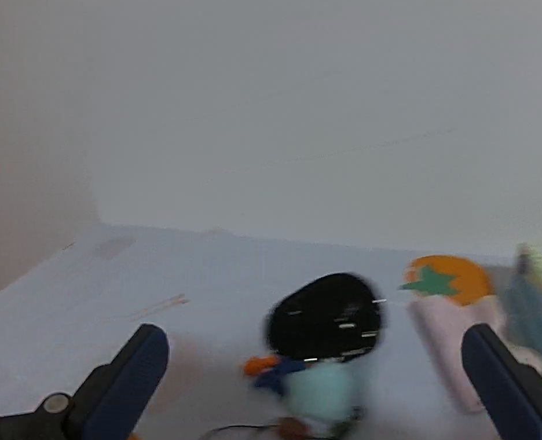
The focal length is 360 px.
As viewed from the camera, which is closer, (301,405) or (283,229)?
(301,405)

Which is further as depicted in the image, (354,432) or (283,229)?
(283,229)

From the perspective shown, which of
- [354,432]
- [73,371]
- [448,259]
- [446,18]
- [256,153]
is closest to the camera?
[354,432]

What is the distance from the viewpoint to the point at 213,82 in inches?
14.88

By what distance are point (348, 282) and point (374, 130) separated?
17.3 centimetres

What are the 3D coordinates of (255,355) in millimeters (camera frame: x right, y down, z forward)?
(-13, 99, 250)

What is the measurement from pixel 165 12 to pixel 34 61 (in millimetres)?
275

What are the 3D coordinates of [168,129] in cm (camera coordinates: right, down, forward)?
(-12.8, -11.0, 42.0)

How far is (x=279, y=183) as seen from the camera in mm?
402

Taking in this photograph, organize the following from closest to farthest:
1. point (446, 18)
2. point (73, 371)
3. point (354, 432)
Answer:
point (354, 432) < point (73, 371) < point (446, 18)

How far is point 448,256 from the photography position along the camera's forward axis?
13.86 inches

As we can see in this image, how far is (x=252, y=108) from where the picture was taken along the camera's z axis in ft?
1.234

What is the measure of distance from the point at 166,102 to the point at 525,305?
432 millimetres

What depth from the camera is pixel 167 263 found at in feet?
1.269

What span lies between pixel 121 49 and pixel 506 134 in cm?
46.0

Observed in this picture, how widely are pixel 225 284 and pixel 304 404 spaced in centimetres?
18.1

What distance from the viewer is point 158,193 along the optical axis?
1.523ft

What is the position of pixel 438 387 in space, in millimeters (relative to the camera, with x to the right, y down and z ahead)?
(109, 113, 200)

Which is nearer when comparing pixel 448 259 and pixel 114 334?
pixel 114 334

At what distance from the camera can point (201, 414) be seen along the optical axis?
0.199 m

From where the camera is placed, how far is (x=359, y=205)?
381mm

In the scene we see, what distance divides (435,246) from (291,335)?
0.225 m

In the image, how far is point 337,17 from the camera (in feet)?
1.007
